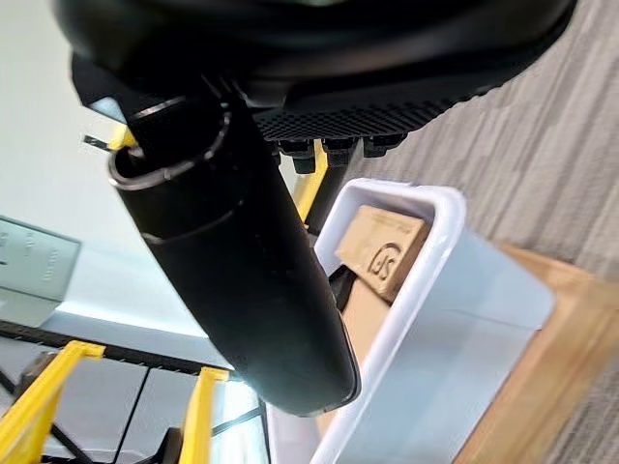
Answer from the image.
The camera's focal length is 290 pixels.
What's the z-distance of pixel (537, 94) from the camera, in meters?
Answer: About 0.808 meters
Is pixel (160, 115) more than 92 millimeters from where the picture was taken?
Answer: No
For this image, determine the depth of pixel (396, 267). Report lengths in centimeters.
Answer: About 47.0 centimeters
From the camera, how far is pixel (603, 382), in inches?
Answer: About 17.6 inches
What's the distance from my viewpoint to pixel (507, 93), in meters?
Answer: About 0.920 meters
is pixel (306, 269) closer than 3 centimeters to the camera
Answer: No
